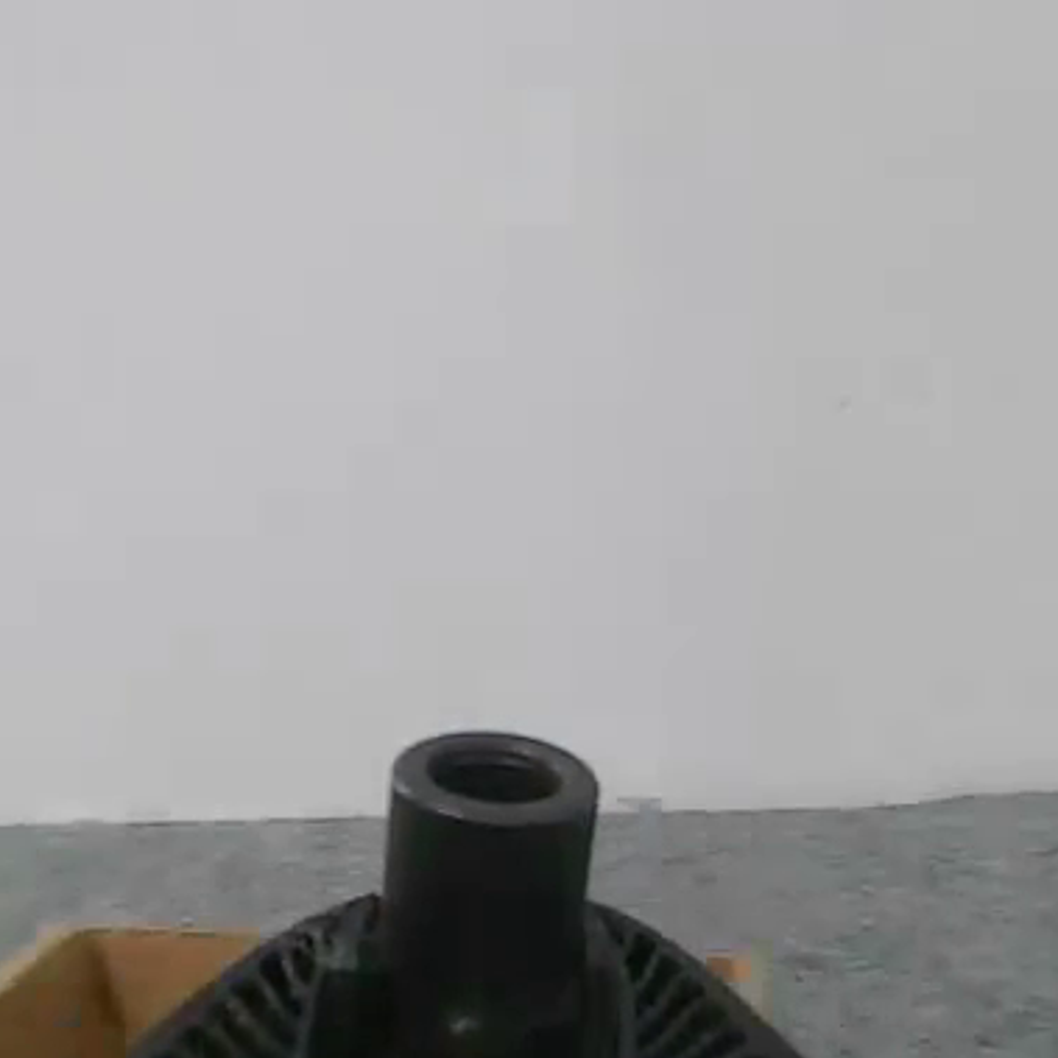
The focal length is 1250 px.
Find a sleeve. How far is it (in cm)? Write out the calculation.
Pixel: (492, 841)
Endpoints: (381, 936), (584, 955)
Size in the image = √((584 − 381)² + (955 − 936)²) = 204 px
Real size ≈ 1.8 cm
Depth = focal length × real size / size in the image = 1250 × 1.8 / 204 = 11.0 cm
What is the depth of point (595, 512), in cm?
38.1
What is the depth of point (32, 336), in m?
0.381
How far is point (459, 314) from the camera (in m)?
0.368
